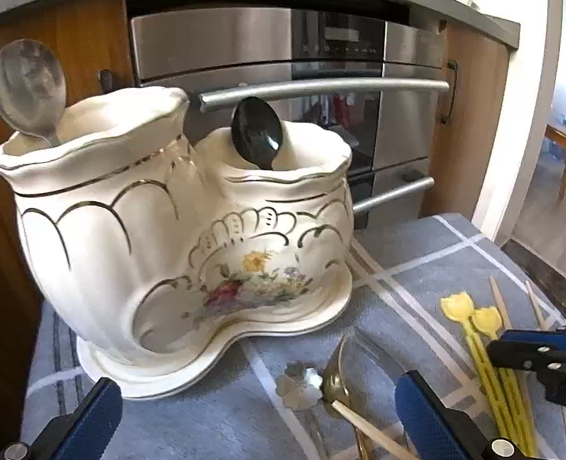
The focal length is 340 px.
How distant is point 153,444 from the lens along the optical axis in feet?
0.49

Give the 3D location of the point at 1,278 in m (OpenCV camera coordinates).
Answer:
(-0.334, 0.043, 0.302)

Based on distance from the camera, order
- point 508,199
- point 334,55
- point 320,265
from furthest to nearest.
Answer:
point 508,199 → point 334,55 → point 320,265

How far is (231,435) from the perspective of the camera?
15.8 cm

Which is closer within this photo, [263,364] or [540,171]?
[263,364]

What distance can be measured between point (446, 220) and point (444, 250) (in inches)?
2.30

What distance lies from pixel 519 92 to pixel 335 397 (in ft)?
3.58

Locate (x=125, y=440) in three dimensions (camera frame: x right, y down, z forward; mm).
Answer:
(-88, 115, 149)

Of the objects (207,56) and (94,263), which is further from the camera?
(207,56)

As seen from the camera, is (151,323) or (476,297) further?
(476,297)

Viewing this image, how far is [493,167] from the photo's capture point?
978mm

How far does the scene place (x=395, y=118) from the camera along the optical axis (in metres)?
0.60

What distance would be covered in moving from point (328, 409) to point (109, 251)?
0.471 feet

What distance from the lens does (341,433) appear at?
0.16 m

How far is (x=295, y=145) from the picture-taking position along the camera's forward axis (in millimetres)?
201

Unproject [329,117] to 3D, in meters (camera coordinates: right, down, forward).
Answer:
(0.072, -0.176, 0.508)

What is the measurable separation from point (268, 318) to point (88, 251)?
0.383 ft

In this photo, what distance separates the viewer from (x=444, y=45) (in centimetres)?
58.4

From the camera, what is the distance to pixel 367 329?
222mm

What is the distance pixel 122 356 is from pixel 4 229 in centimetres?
27.8

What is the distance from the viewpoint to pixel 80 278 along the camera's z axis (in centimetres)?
10.9

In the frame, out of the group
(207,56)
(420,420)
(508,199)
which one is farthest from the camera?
(508,199)

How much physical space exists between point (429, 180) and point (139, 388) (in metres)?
0.68
